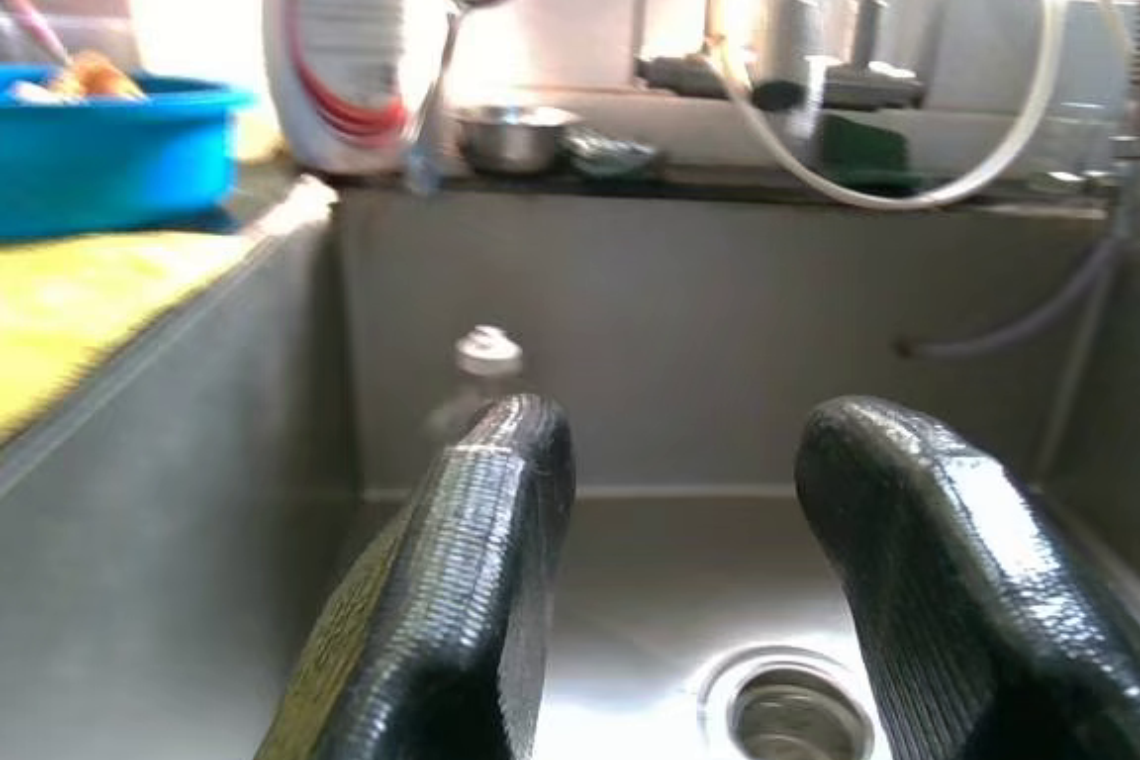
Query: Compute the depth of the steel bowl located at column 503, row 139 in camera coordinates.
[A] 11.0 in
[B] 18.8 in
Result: B
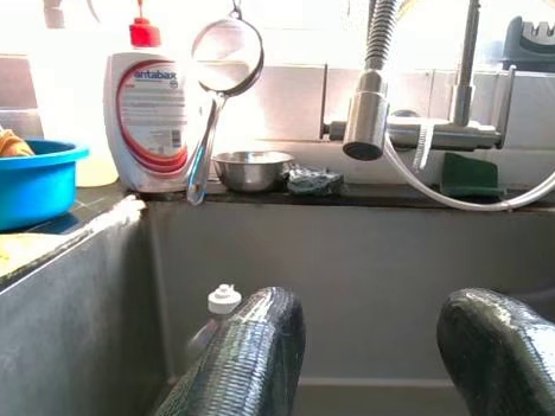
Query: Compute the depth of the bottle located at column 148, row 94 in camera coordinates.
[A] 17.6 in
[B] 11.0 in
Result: A
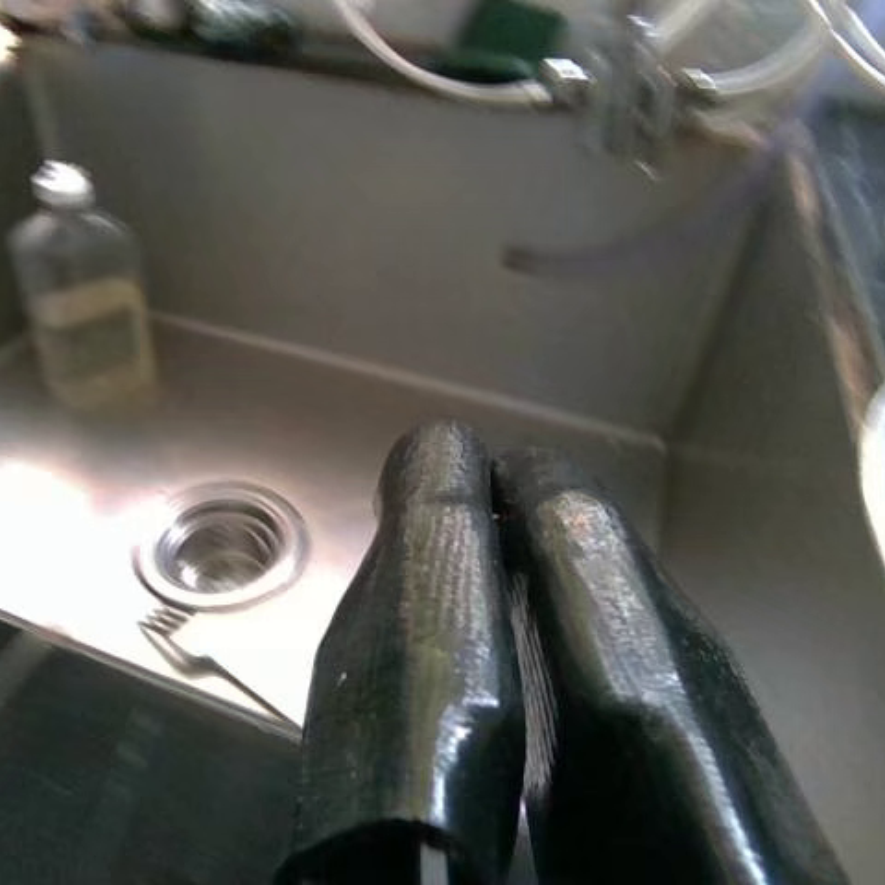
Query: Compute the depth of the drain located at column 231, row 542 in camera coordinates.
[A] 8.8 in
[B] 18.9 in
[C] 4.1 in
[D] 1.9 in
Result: B
